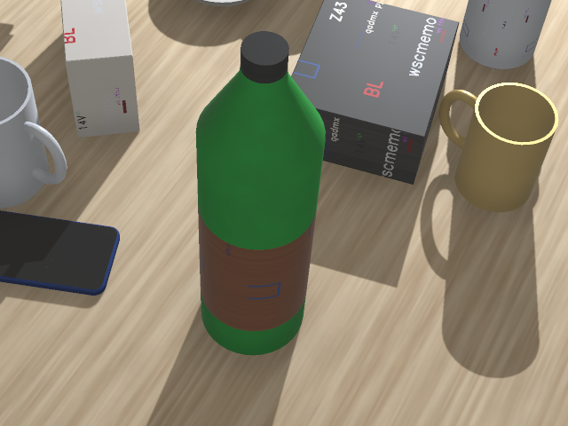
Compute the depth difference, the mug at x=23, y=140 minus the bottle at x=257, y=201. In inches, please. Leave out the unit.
7.8
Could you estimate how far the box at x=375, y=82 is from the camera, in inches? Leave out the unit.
37.7
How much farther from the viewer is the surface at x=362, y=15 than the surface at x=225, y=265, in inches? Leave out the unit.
9.8
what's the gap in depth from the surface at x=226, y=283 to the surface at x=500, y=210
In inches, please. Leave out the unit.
7.1
